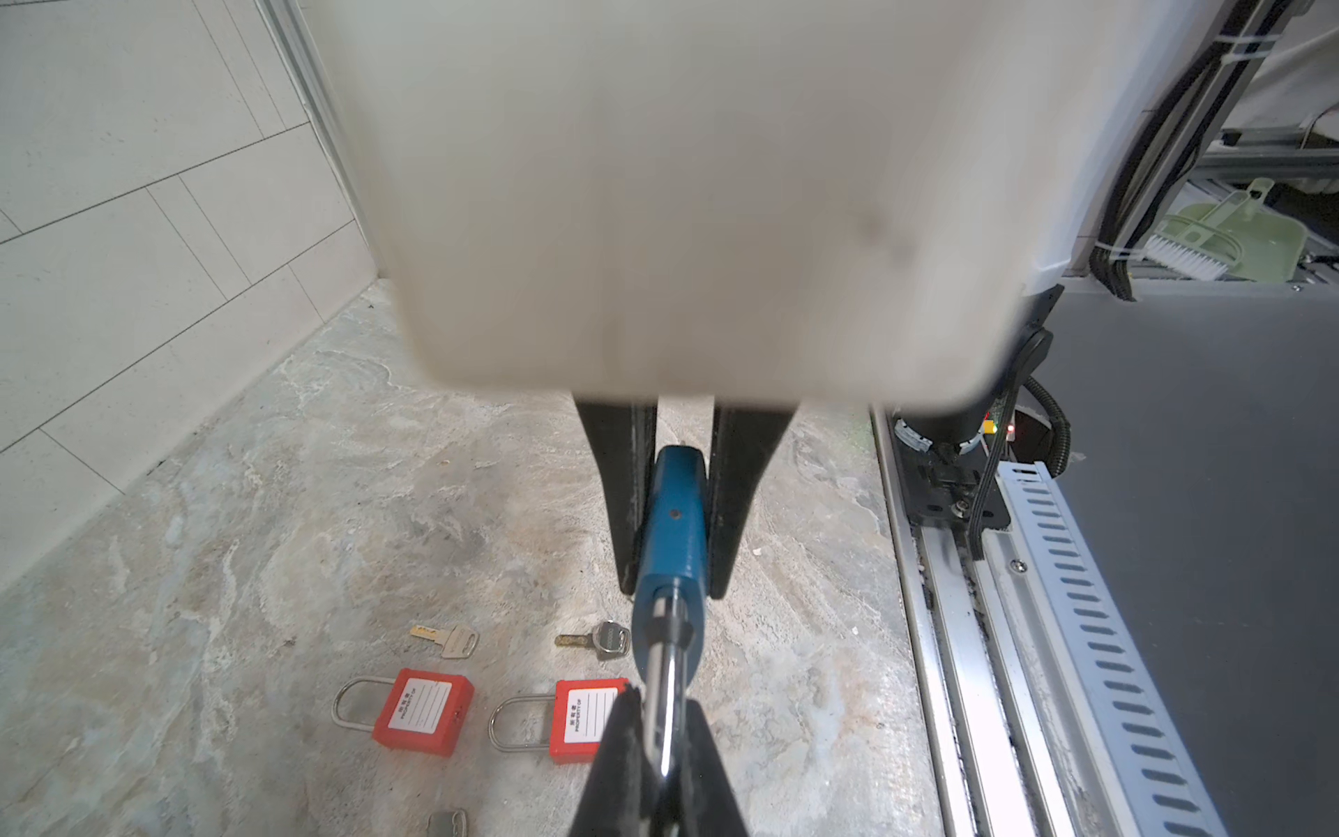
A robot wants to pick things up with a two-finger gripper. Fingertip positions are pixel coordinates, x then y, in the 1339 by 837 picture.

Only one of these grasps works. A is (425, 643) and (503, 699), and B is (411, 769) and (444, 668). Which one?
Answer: B

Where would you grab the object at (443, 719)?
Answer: [[370, 754], [482, 677]]

